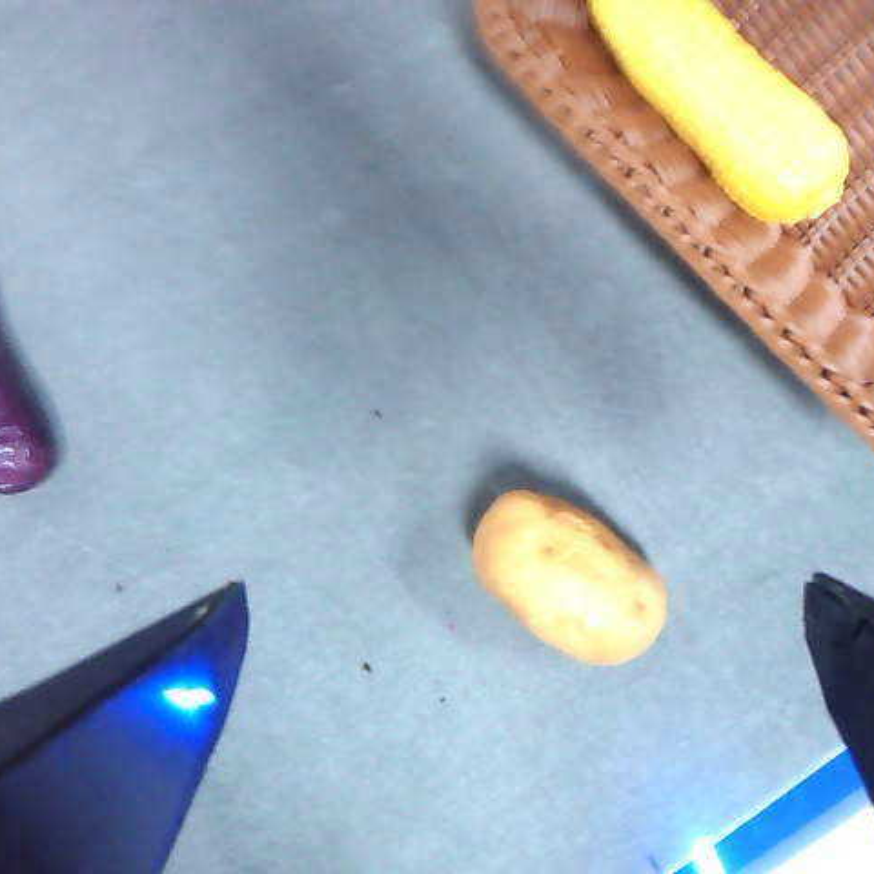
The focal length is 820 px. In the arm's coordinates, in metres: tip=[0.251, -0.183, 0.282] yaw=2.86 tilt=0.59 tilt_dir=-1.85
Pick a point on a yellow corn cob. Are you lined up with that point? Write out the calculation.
Yellow corn cob: at (767, 141)
Spot straight below the gripper: (533, 624)
Error right in the picture ≈ 0.091 m
Error up in the picture ≈ 0.181 m
Picture right, in the arm's axes = (cos(yaw), sin(yaw)) = (cos(2.86), sin(2.86)) = (-0.961, 0.278)
Picture up, in the arm's axes = (-sin(yaw), cos(yaw)) = (-0.278, -0.961)
Move = error right · picture right + error up · picture up = 0.091 · (-0.961, 0.278) + 0.181 · (-0.278, -0.961) = (-0.138, -0.149) m
Target = tip + move = (0.251, -0.183) + (-0.138, -0.149) = (0.113, -0.332) m
Length of the move = √((-0.138)² + (-0.149)²) = 0.203 m
Lined up (within 0.02 m)? 0.203 ≥ 0.02, so no
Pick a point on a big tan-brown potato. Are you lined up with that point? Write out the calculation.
Big tan-brown potato: at (548, 559)
Spot straight below the gripper: (533, 624)
Error right in the picture ≈ 0.006 m
Error up in the picture ≈ 0.026 m
Picture right, in the arm's axes = (cos(yaw), sin(yaw)) = (cos(2.86), sin(2.86)) = (-0.961, 0.278)
Picture up, in the arm's axes = (-sin(yaw), cos(yaw)) = (-0.278, -0.961)
Move = error right · picture right + error up · picture up = 0.006 · (-0.961, 0.278) + 0.026 · (-0.278, -0.961) = (-0.013, -0.023) m
Target = tip + move = (0.251, -0.183) + (-0.013, -0.023) = (0.238, -0.206) m
Length of the move = √((-0.013)² + (-0.023)²) = 0.026 m
Lined up (within 0.02 m)? 0.026 ≥ 0.02, so no
